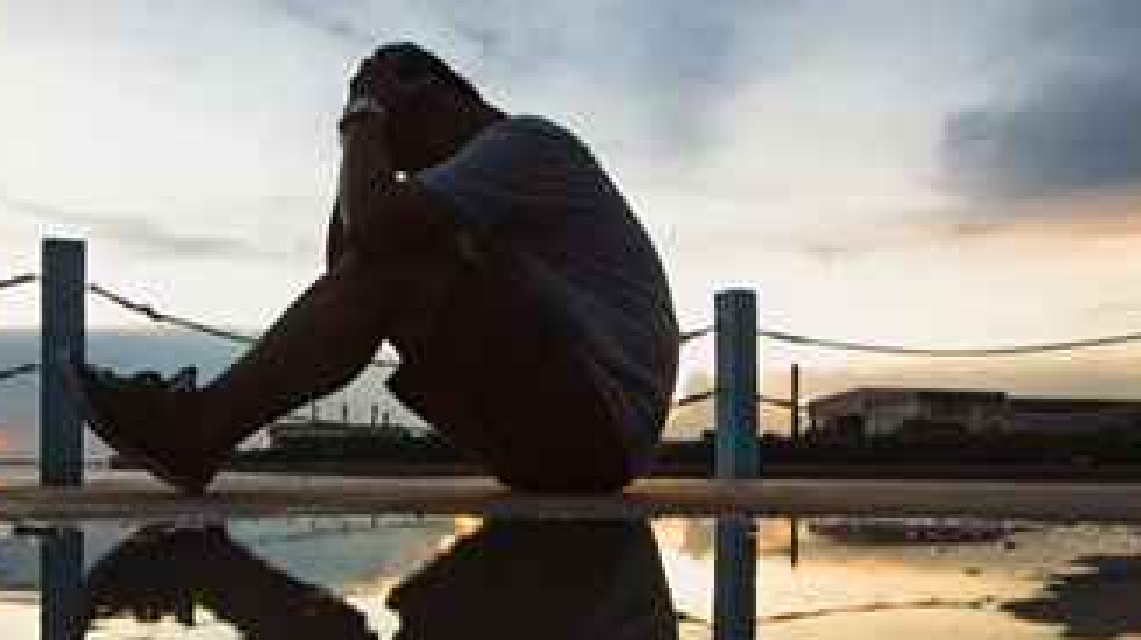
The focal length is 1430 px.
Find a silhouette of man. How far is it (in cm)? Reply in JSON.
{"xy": [446, 295], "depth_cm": 223.6}
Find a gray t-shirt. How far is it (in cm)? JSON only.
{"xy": [572, 257], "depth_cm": 236.1}
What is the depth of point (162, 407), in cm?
237.5
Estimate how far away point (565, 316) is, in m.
2.302
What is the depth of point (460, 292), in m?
2.255
